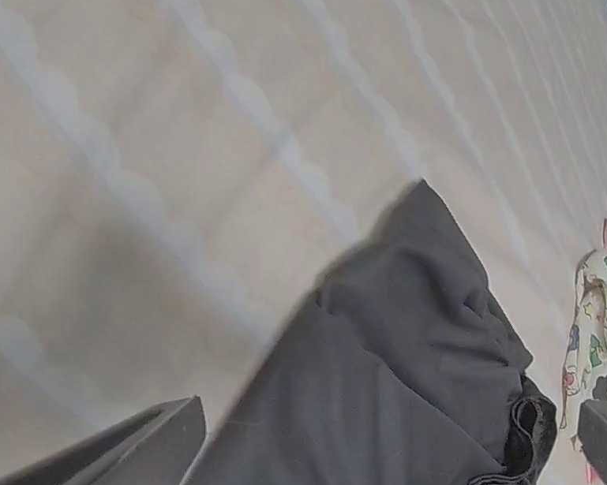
At what distance from the camera does the surface at (202,98) appear, in cm?
19.2 centimeters
I'd like the distance from the camera to the surface at (299,419). (Unit: cm)
20.8 centimeters
Say the depth of the surface at (209,46). (Unit: cm)
19.3 centimeters
Is the surface at (322,98) farther from the camera than the surface at (571,220), or is it the other way around?
the surface at (571,220)
Is the surface at (364,255) further back in the scene than the surface at (563,206)? Write 1 for yes and 0 for no.
0
